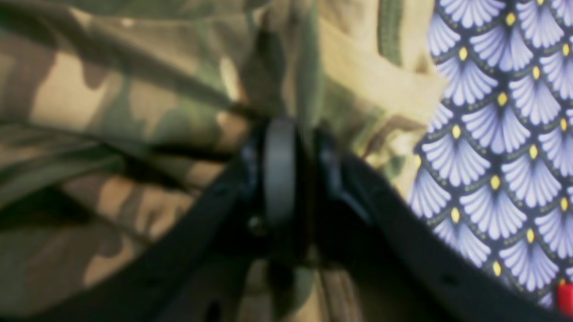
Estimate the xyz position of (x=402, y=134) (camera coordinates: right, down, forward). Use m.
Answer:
(0.047, -0.011, 0.133)

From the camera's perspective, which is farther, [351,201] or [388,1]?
[388,1]

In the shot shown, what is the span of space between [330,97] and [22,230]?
0.375 feet

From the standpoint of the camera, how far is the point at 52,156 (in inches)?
4.47

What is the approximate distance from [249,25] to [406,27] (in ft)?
0.21

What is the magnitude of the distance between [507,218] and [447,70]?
7.6 centimetres

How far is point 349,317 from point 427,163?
77mm

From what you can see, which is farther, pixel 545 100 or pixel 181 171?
pixel 545 100

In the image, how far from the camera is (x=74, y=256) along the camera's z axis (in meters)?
0.11

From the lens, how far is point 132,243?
11.6cm

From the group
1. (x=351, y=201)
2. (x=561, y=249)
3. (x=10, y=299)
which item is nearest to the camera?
(x=351, y=201)

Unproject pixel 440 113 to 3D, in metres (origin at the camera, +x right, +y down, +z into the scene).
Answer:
(0.074, -0.023, 0.156)

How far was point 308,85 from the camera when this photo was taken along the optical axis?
119 mm

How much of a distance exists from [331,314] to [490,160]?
0.343 feet

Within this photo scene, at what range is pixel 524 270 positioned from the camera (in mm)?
149

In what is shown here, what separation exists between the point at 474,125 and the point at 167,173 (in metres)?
0.14

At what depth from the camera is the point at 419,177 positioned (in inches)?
5.83

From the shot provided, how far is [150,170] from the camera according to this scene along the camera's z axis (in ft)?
0.40

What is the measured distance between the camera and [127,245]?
11.6 centimetres

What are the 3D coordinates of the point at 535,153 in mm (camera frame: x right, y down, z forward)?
(121, -4, 156)

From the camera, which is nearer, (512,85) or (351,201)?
(351,201)

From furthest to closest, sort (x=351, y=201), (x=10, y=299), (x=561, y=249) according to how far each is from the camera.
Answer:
(x=561, y=249) > (x=10, y=299) > (x=351, y=201)

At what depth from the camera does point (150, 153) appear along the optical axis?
11.8cm
